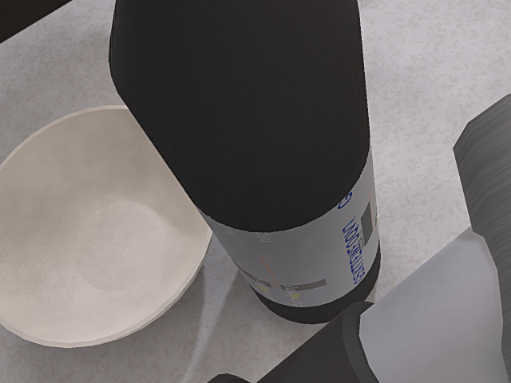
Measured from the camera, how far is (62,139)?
461mm

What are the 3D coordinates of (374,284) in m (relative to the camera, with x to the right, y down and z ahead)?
(0.074, 0.058, 0.411)

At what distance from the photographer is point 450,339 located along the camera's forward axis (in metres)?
0.182

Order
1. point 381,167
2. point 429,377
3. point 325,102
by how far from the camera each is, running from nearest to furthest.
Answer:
point 429,377
point 325,102
point 381,167

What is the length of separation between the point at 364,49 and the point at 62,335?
293 millimetres

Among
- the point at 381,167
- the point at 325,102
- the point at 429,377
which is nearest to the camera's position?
the point at 429,377

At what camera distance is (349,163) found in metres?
0.257

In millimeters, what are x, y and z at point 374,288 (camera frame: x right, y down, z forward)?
(75, 61, 413)

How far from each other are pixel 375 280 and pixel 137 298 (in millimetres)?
156

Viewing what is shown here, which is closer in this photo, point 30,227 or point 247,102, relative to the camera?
point 247,102

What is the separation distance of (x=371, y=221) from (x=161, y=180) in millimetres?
183

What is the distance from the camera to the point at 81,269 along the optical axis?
456 millimetres

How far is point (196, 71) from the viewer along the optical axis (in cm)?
19.3

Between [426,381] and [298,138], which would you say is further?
[298,138]

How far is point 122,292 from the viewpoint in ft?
1.450

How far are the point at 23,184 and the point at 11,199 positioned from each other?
0.53 inches

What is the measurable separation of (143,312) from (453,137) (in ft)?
0.777

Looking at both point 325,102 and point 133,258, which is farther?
point 133,258

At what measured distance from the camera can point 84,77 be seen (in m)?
0.536

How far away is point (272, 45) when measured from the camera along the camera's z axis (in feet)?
0.626

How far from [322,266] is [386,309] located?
119mm

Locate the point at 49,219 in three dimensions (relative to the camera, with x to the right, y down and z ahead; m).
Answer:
(-0.147, 0.020, 0.468)

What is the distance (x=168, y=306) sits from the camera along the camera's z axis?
0.381 meters
